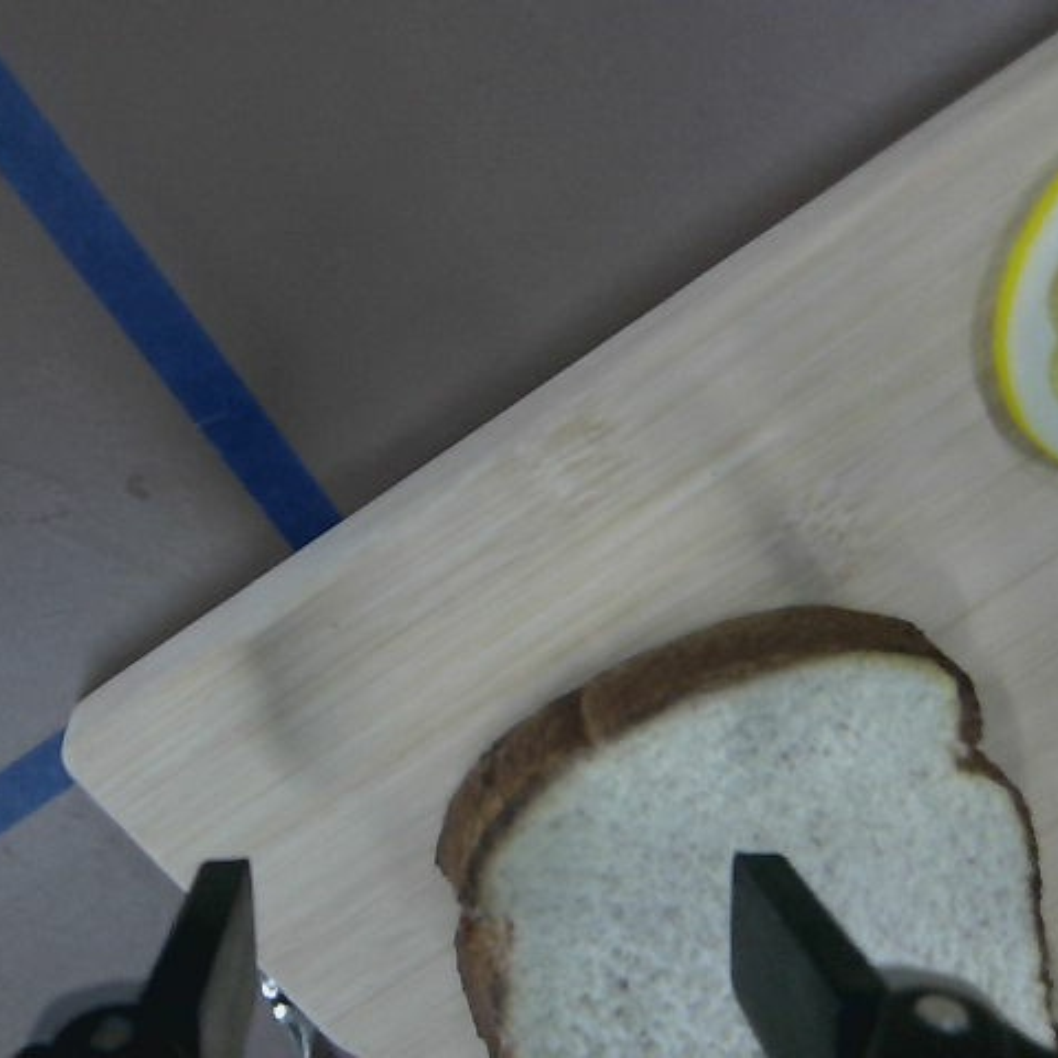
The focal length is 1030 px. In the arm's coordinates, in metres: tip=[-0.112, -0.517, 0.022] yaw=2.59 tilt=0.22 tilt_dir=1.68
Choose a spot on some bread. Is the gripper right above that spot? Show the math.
Bread: at (812, 732)
Going straight down, the gripper lands at: (477, 866)
Gap right in the image ≈ 0.056 m
Gap up in the image ≈ 0.020 m
Image right, in the arm's axes = (cos(yaw), sin(yaw)) = (cos(2.59), sin(2.59)) = (-0.852, 0.524)
Image up, in the arm's axes = (-sin(yaw), cos(yaw)) = (-0.524, -0.852)
Move = gap right × image right + gap up × image up = 0.056 × (-0.852, 0.524) + 0.020 × (-0.524, -0.852) = (-0.058, 0.012) m
Goal = tip + move = (-0.112, -0.517) + (-0.058, 0.012) = (-0.170, -0.505) m
Distance to move = √((-0.058)² + 0.012²) = 0.059 m
Lined up (within 0.02 m)? 0.059 ≥ 0.02, so no
